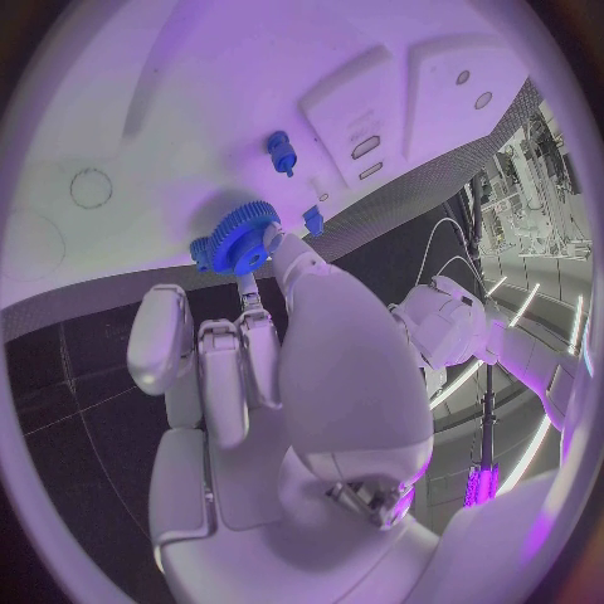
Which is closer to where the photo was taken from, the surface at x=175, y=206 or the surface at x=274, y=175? The surface at x=175, y=206
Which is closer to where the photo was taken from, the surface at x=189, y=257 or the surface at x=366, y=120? The surface at x=366, y=120
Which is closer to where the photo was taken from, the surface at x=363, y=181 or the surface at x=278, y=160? The surface at x=278, y=160
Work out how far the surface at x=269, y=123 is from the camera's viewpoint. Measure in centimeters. 7.2 cm
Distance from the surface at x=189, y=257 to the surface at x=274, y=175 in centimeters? 11.5 cm
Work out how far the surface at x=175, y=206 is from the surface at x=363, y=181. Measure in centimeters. 17.3 cm
